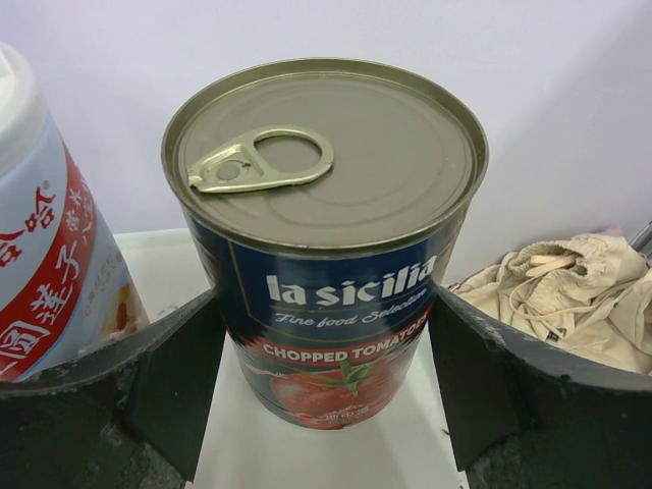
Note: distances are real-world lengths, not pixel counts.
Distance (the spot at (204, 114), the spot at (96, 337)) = 0.069m
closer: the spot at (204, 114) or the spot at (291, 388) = The spot at (204, 114)
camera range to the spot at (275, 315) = 0.090m
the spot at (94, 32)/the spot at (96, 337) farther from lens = The spot at (94, 32)
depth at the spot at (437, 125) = 0.098m
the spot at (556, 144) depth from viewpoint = 0.432m
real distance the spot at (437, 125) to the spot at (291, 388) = 0.086m
